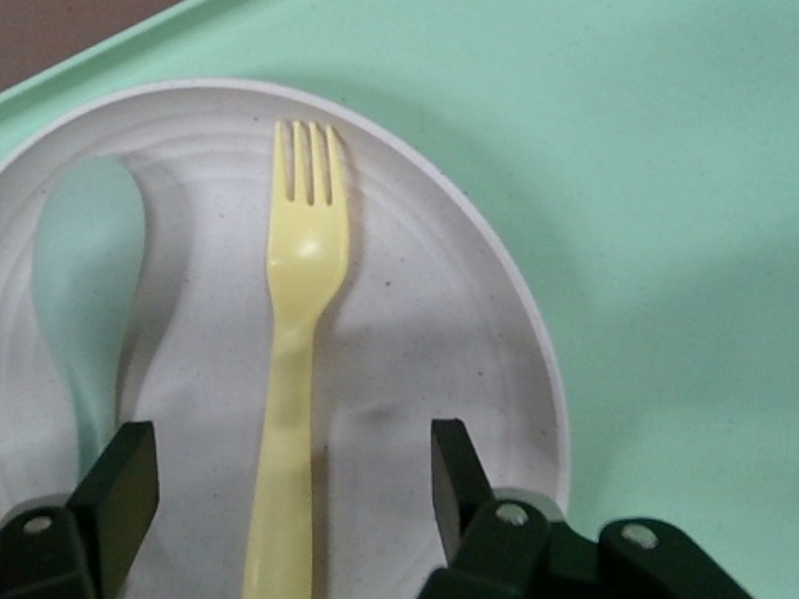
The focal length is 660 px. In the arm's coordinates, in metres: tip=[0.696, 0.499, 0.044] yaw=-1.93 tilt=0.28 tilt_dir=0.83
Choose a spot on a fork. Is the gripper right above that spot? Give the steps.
Fork: at (299, 323)
Going straight down, the gripper lands at: (329, 403)
Error right in the image ≈ -0.006 m
Error up in the image ≈ 0.025 m
Image right, in the arm's axes = (cos(yaw), sin(yaw)) = (cos(-1.93), sin(-1.93)) = (-0.352, -0.936)
Image up, in the arm's axes = (-sin(yaw), cos(yaw)) = (0.936, -0.352)
Move = error right × image right + error up × image up = -0.006 × (-0.352, -0.936) + 0.025 × (0.936, -0.352) = (0.026, -0.003) m
New position = tip + move = (0.696, 0.499) + (0.026, -0.003) = (0.722, 0.496) m
Length of the move = √(0.026² + (-0.003)²) = 0.026 m
Lined up (within 0.02 m)? 0.026 ≥ 0.02, so no
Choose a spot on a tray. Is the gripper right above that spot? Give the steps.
Tray: at (670, 134)
Going straight down, the gripper lands at: (329, 403)
Error right in the image ≈ 0.096 m
Error up in the image ≈ 0.078 m
Image right, in the arm's axes = (cos(yaw), sin(yaw)) = (cos(-1.93), sin(-1.93)) = (-0.352, -0.936)
Image up, in the arm's axes = (-sin(yaw), cos(yaw)) = (0.936, -0.352)
Move = error right × image right + error up × image up = 0.096 × (-0.352, -0.936) + 0.078 × (0.936, -0.352) = (0.039, -0.117) m
New position = tip + move = (0.696, 0.499) + (0.039, -0.117) = (0.735, 0.382) m
Length of the move = √(0.039² + (-0.117)²) = 0.123 m
Lined up (within 0.02 m)? 0.123 ≥ 0.02, so no
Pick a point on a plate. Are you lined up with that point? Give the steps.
Plate: at (433, 358)
Going straight down, the gripper lands at: (329, 403)
Error right in the image ≈ 0.031 m
Error up in the image ≈ 0.015 m
Image right, in the arm's axes = (cos(yaw), sin(yaw)) = (cos(-1.93), sin(-1.93)) = (-0.352, -0.936)
Image up, in the arm's axes = (-sin(yaw), cos(yaw)) = (0.936, -0.352)
Move = error right × image right + error up × image up = 0.031 × (-0.352, -0.936) + 0.015 × (0.936, -0.352) = (0.003, -0.034) m
New position = tip + move = (0.696, 0.499) + (0.003, -0.034) = (0.699, 0.465) m
Length of the move = √(0.003² + (-0.034)²) = 0.034 m
Lined up (within 0.02 m)? 0.034 ≥ 0.02, so no
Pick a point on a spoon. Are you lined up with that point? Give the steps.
Spoon: at (94, 272)
Going straight down, the gripper lands at: (329, 403)
Error right in the image ≈ -0.063 m
Error up in the image ≈ 0.040 m
Image right, in the arm's axes = (cos(yaw), sin(yaw)) = (cos(-1.93), sin(-1.93)) = (-0.352, -0.936)
Image up, in the arm's axes = (-sin(yaw), cos(yaw)) = (0.936, -0.352)
Move = error right × image right + error up × image up = -0.063 × (-0.352, -0.936) + 0.040 × (0.936, -0.352) = (0.060, 0.045) m
New position = tip + move = (0.696, 0.499) + (0.060, 0.045) = (0.756, 0.544) m
Length of the move = √(0.060² + 0.045²) = 0.075 m
Lined up (within 0.02 m)? 0.075 ≥ 0.02, so no
